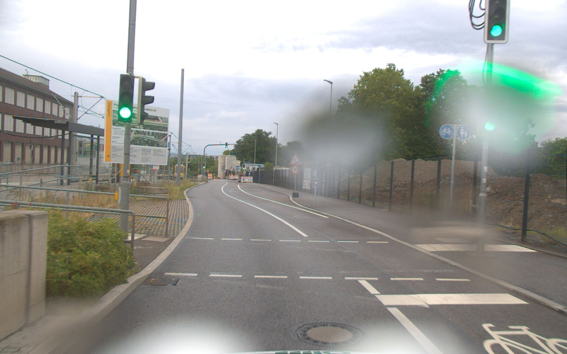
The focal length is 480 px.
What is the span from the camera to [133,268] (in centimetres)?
686

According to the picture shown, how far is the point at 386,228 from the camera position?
13.4 m

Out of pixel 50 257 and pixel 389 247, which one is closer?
pixel 50 257

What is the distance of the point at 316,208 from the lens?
69.2 feet

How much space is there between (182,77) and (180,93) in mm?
1368

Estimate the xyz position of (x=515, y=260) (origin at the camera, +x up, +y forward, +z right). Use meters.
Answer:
(-1.48, 8.53, 4.06)

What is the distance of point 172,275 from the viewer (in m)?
7.24

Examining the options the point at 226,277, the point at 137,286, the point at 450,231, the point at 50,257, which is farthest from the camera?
the point at 450,231

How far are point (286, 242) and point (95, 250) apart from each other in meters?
5.73

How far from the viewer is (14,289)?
4071mm

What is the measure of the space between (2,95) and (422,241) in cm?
8485

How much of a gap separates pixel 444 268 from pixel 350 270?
1.63 meters

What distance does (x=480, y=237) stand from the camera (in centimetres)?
1152

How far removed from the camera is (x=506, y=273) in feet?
24.1

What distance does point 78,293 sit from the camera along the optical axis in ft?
16.2

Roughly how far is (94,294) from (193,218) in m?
11.0

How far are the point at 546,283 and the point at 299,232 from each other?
701 cm

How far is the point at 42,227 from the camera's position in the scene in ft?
14.8

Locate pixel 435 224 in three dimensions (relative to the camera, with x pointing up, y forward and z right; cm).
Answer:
(-149, 1474, 454)

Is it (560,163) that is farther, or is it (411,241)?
(411,241)

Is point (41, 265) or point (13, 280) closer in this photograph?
point (13, 280)

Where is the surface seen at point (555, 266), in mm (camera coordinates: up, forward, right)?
(-1472, 7929, 4452)

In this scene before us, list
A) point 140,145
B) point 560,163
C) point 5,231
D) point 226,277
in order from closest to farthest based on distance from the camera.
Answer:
point 5,231
point 226,277
point 560,163
point 140,145
